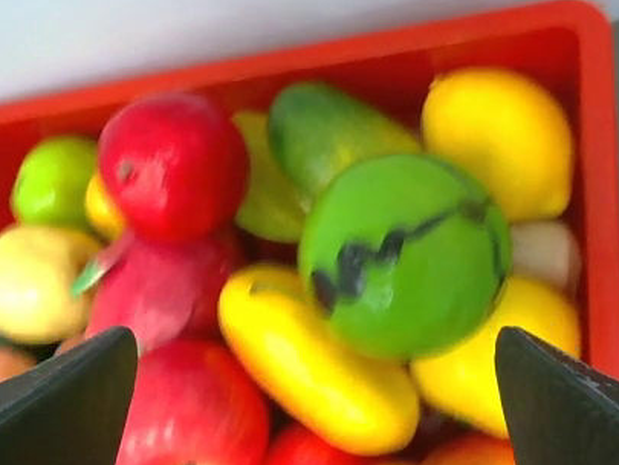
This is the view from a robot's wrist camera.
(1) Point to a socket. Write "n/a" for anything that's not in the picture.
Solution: n/a
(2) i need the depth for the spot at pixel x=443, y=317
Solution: 209 millimetres.
